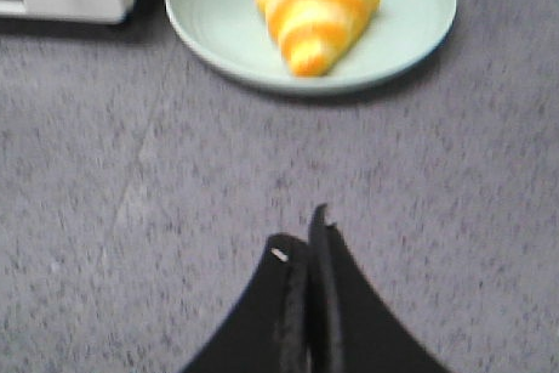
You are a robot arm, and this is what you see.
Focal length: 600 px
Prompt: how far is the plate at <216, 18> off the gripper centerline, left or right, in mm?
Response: 60 left

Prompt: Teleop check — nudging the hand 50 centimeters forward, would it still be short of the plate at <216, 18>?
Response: no

